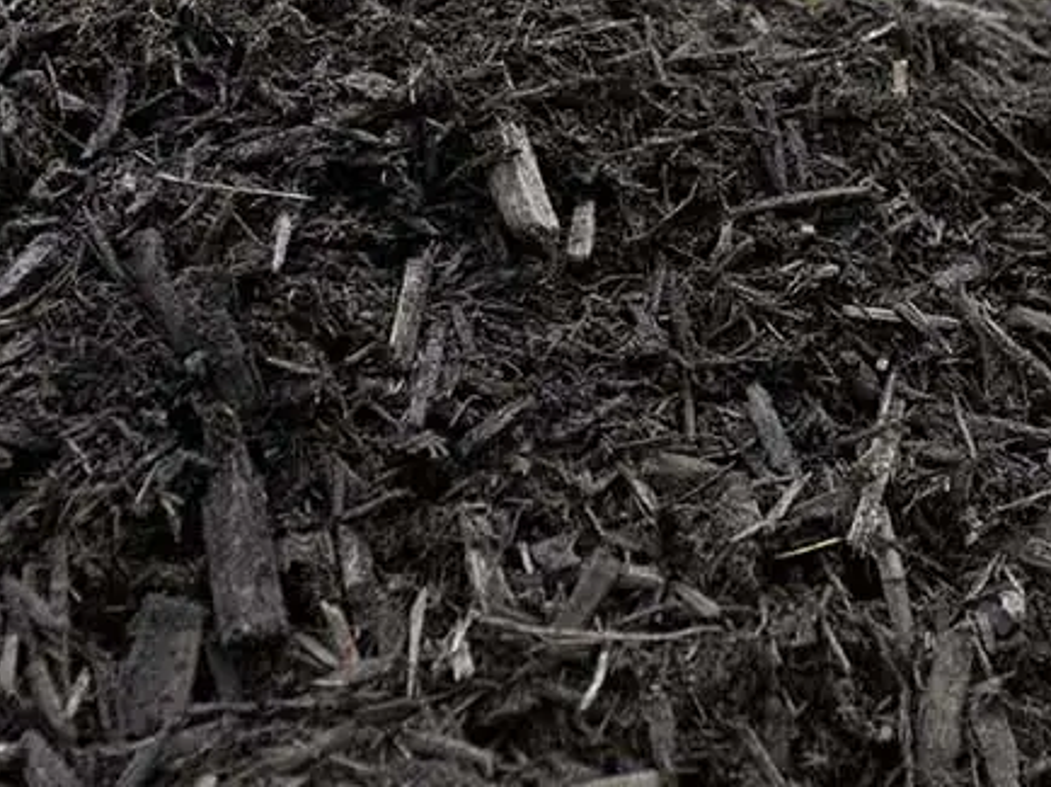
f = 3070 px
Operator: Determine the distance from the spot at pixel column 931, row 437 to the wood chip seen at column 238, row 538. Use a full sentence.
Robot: The Euclidean distance from the spot at pixel column 931, row 437 to the wood chip seen at column 238, row 538 measures 19.8 centimetres.
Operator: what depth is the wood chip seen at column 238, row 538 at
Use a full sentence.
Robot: The wood chip seen at column 238, row 538 is at a depth of 77.9 centimetres.
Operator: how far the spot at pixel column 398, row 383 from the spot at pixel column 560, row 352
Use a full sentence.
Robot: The 3D distance between the spot at pixel column 398, row 383 and the spot at pixel column 560, row 352 comes to 4.9 centimetres.
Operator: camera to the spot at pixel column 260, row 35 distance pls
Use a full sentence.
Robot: The spot at pixel column 260, row 35 sits 90.4 centimetres from the camera.
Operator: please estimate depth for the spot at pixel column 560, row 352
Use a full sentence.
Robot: Relative to the camera, the spot at pixel column 560, row 352 sits at a depth of 84.5 centimetres.
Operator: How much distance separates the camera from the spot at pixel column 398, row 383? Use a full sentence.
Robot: The camera is separated from the spot at pixel column 398, row 383 by 82.1 centimetres.
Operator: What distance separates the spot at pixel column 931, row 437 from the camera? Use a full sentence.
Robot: The spot at pixel column 931, row 437 is at a depth of 85.3 centimetres.
